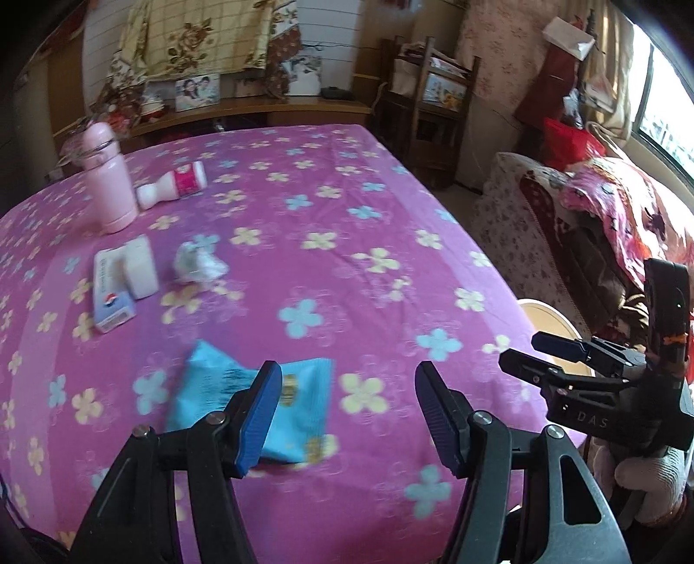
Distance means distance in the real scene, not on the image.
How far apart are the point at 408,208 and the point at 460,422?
0.369 meters

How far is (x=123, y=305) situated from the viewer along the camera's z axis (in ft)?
0.624

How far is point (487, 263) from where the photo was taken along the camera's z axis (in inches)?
13.25

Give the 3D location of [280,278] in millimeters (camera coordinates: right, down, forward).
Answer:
(-66, -20, 263)

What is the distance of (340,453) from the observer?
0.167 meters

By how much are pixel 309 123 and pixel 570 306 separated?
1.407 m

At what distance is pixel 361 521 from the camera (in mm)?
136

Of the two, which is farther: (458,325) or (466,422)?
(458,325)

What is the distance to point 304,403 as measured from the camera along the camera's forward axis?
169 millimetres

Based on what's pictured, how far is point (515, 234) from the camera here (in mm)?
778

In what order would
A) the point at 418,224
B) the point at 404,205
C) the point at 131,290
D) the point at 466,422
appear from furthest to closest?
the point at 404,205, the point at 418,224, the point at 131,290, the point at 466,422

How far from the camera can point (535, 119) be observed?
0.936m

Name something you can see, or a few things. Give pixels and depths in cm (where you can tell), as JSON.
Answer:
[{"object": "white block", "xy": [139, 267], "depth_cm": 19.8}, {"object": "blue snack wrapper", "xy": [295, 403], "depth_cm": 16.9}, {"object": "crumpled white wrapper", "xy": [198, 262], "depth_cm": 22.0}, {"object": "white-and-pink bottle", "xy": [173, 186], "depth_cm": 30.7}, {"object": "small blue-white box", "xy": [110, 299]}, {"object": "pink flask", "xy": [110, 178]}]

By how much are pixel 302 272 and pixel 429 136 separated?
1483 millimetres

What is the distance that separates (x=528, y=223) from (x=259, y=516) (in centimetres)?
96.1

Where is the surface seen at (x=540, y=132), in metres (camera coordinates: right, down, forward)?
(1.085, -0.927, 0.967)

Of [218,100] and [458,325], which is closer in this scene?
[458,325]

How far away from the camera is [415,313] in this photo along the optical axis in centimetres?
25.8
